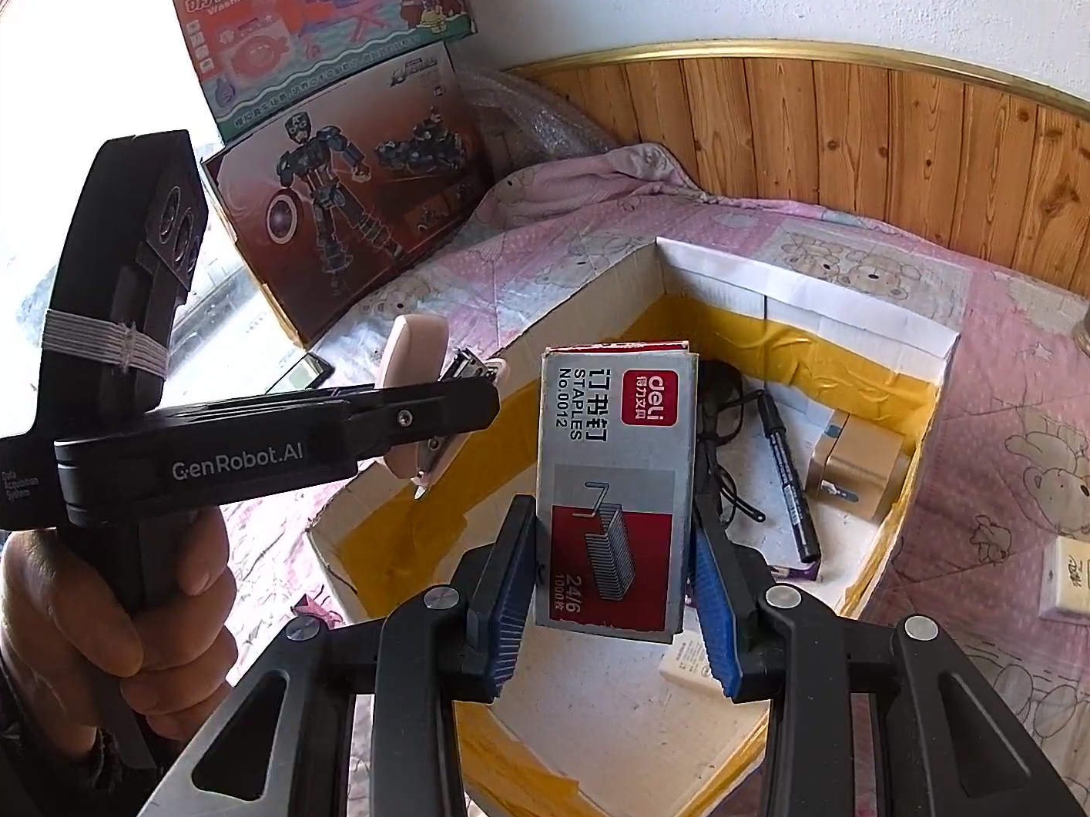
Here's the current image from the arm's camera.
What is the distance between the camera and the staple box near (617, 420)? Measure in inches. ~4.3 inches
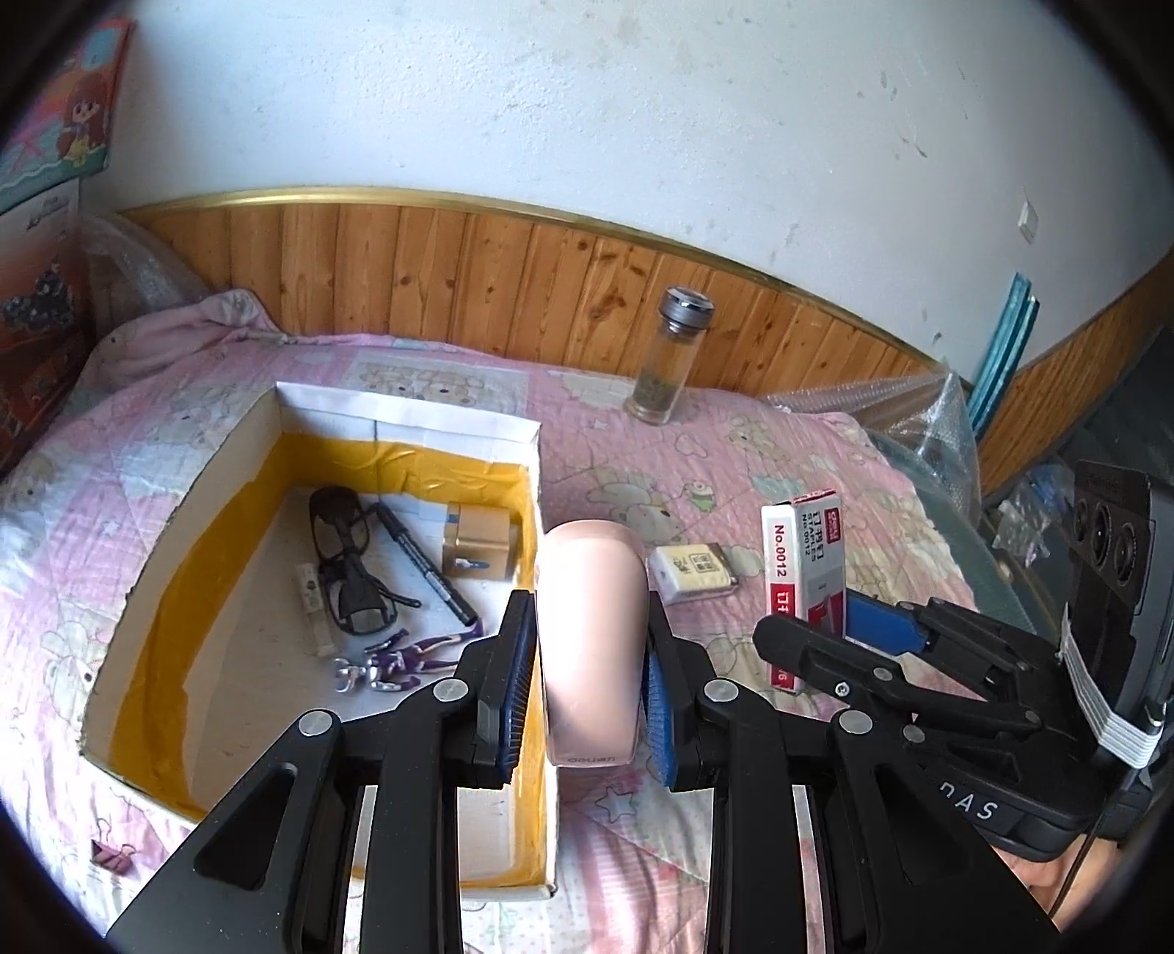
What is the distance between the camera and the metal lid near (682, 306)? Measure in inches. ~20.5 inches
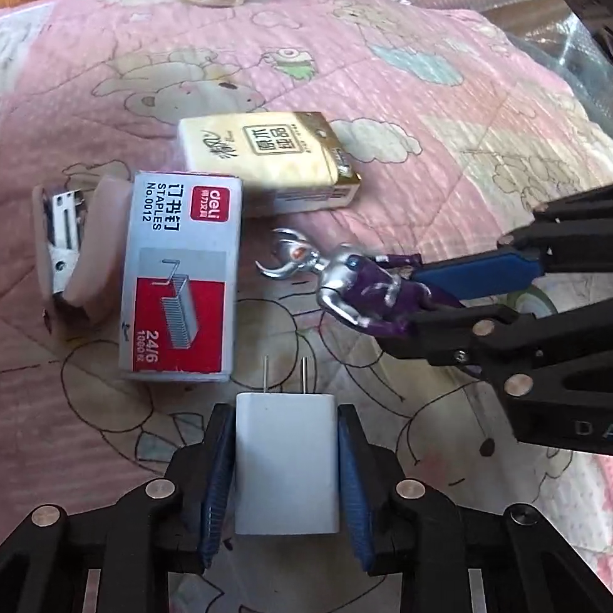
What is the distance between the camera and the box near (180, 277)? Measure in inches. ~4.7 inches
